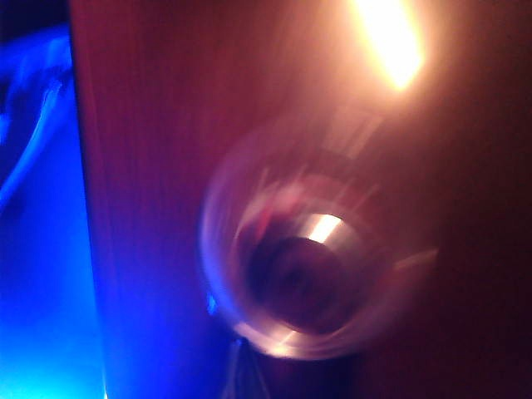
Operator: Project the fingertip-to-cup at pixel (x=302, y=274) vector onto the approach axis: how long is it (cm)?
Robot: About 9.6 centimeters.
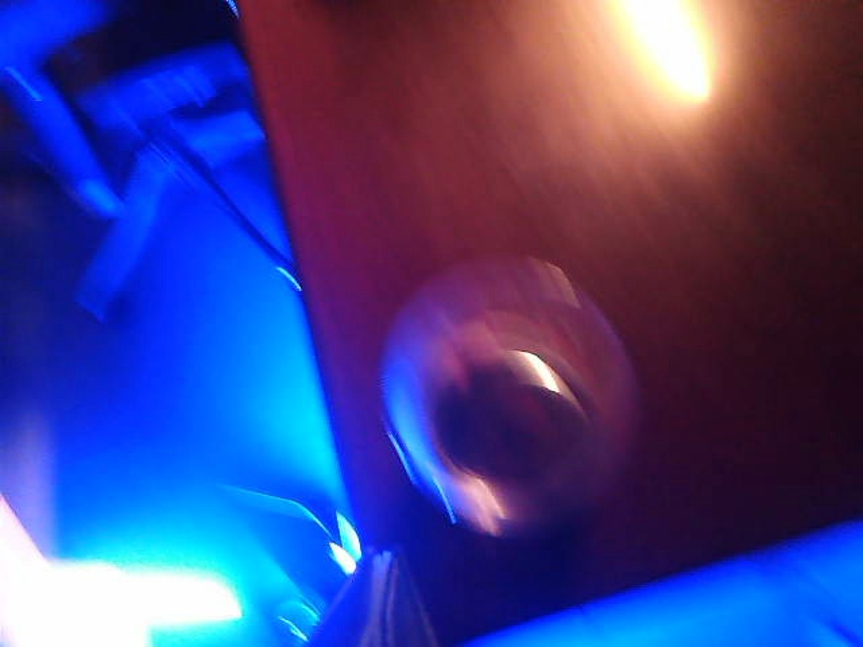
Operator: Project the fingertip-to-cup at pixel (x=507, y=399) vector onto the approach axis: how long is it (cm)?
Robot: About 15.8 centimeters.
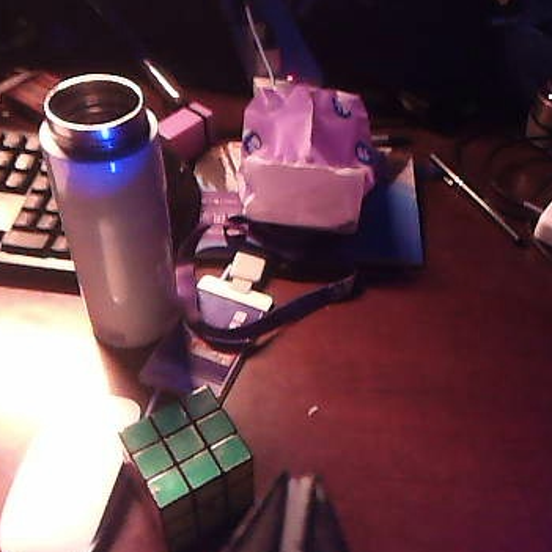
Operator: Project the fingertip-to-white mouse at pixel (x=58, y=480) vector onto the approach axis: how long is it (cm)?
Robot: About 23.1 centimeters.
